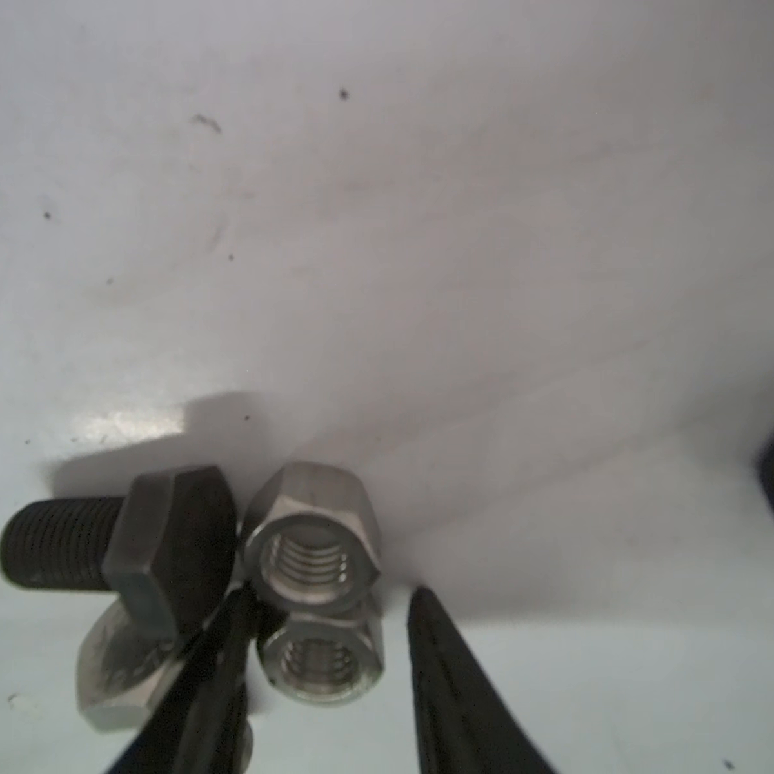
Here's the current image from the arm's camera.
(1) How much is the width of the shiny silver nut at [311, 538], in cm?
Solution: 2.5cm
(2) Measure the shiny silver nut at [311, 538] to the black screw at [57, 536], straight line. Use cm.
Solution: 4.5cm
